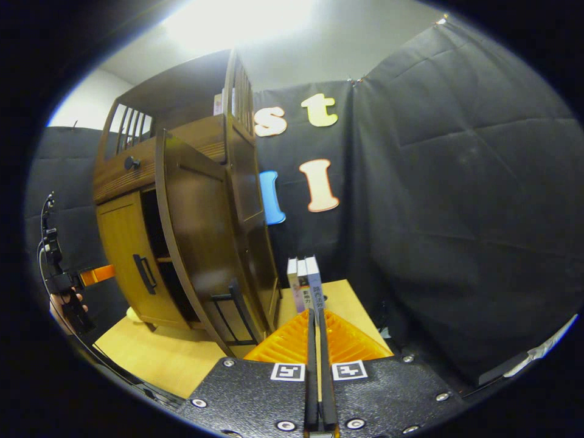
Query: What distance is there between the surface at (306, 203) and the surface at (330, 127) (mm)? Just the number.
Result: 539
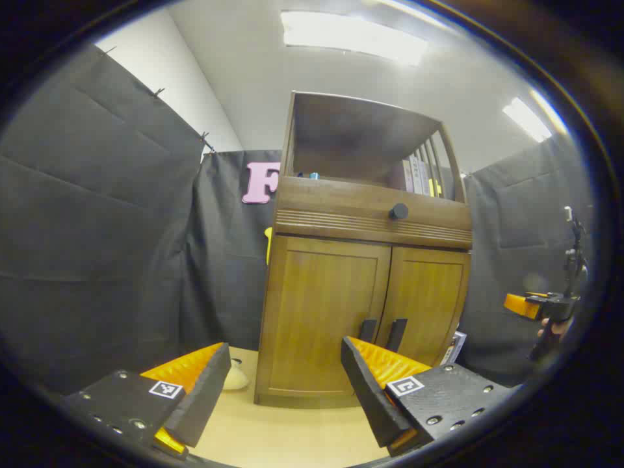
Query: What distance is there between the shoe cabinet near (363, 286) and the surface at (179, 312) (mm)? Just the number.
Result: 1185
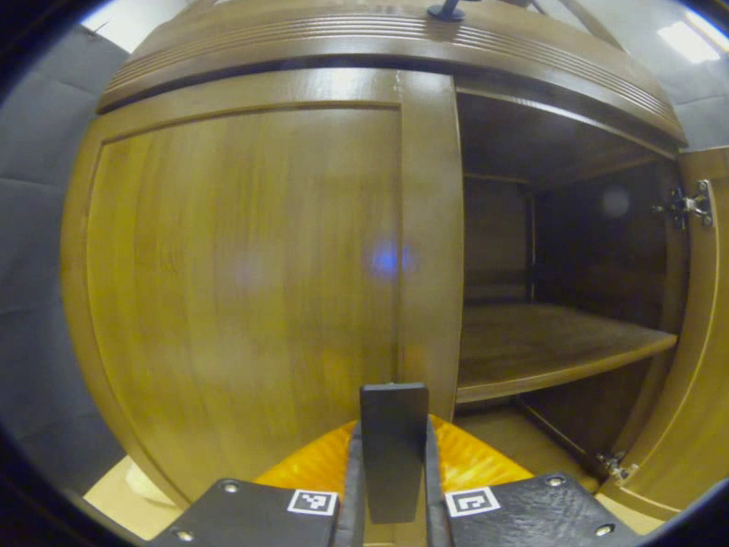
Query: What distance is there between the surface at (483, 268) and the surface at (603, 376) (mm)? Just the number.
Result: 330
